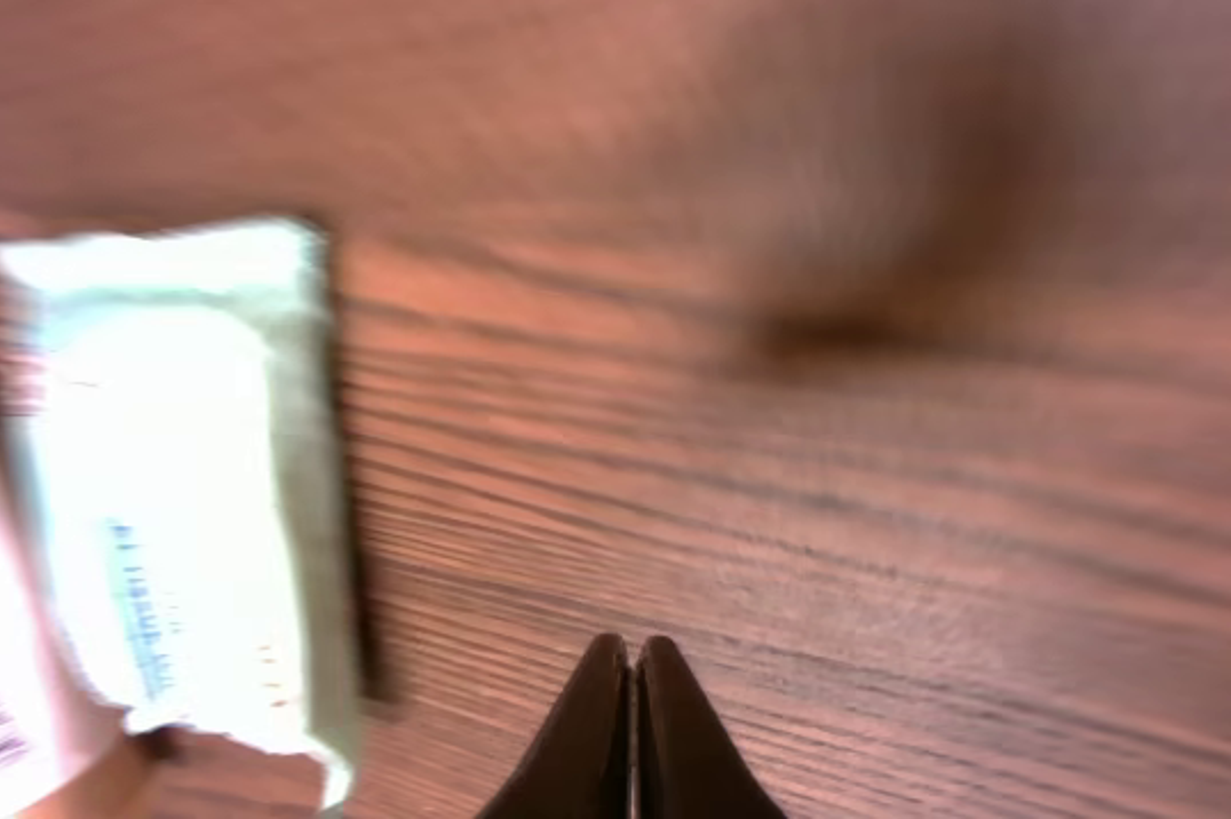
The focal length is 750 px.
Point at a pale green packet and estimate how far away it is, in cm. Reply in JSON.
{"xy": [175, 419], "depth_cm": 14.2}
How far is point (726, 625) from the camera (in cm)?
14.1
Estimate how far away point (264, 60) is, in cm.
13.3
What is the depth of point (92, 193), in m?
0.161
